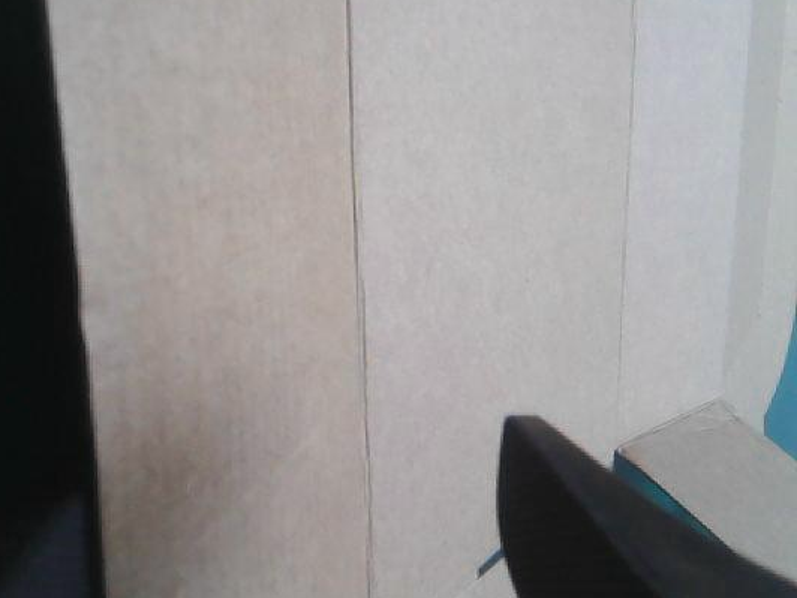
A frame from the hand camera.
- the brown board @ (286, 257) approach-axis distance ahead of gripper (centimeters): 5
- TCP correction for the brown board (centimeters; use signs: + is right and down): -1, -2
